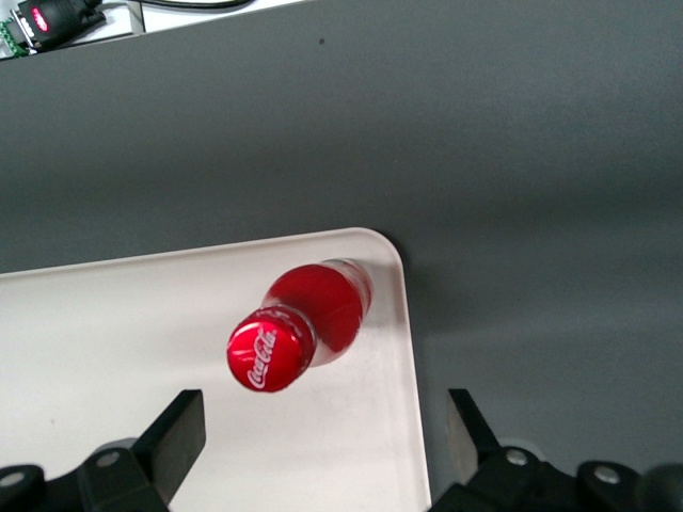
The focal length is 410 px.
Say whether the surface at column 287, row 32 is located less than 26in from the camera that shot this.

yes

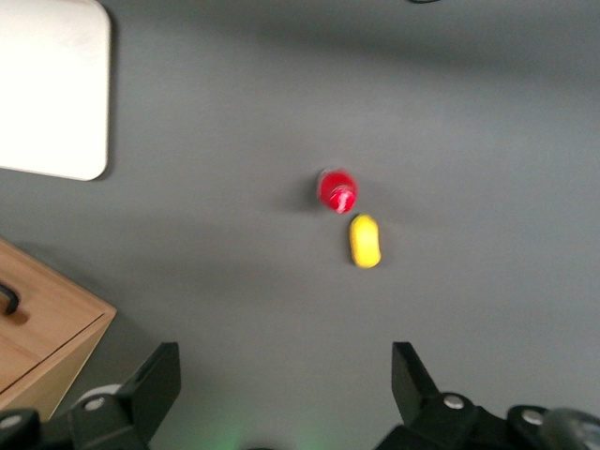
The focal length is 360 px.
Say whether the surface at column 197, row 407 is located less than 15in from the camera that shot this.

no

